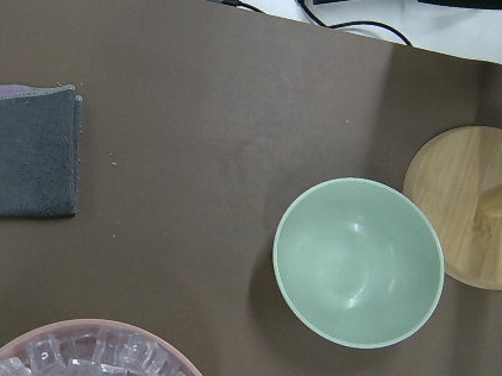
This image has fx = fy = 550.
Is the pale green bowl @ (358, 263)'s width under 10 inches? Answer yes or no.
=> yes
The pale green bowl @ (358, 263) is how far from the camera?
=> 47.9 centimetres
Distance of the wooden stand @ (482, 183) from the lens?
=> 49.9 centimetres
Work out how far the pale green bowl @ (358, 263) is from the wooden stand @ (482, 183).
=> 13.9 centimetres
